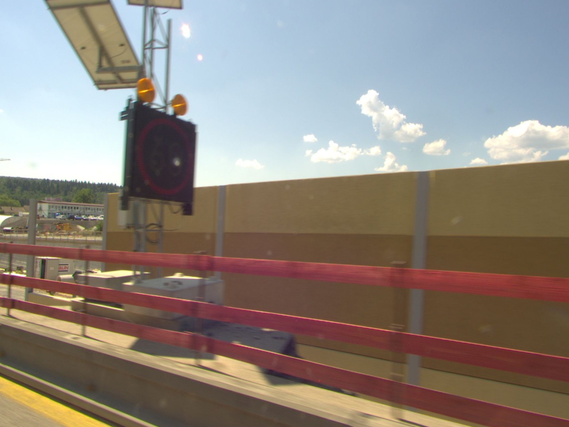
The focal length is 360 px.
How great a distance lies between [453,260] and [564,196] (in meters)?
1.99

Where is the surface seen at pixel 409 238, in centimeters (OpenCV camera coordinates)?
(249, 48, 753)

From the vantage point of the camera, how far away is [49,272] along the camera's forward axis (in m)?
36.2

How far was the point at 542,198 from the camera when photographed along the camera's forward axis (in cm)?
658

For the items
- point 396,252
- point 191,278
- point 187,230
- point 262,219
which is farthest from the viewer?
point 187,230

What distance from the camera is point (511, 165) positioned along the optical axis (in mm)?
6789

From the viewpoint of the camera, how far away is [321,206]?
8.44m

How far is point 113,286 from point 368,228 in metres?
5.13

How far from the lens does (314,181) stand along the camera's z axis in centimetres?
855

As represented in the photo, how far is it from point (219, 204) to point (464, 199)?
19.1 ft

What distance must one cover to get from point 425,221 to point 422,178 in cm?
82

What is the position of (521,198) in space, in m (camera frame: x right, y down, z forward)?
(4.14, -0.25, 6.72)

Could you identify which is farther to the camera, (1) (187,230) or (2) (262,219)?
(1) (187,230)

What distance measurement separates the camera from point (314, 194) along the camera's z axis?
8540 millimetres

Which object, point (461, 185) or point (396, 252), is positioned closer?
point (461, 185)

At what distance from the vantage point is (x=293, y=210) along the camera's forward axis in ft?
28.8

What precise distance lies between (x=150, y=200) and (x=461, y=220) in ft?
18.6

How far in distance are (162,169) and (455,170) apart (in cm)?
539

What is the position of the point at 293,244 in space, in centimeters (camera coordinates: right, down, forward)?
(21, 72, 869)

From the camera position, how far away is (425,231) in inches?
292

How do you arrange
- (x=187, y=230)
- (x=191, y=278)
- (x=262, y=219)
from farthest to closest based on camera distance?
(x=187, y=230) → (x=262, y=219) → (x=191, y=278)

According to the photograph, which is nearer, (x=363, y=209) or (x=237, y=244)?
(x=363, y=209)

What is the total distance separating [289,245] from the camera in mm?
8756
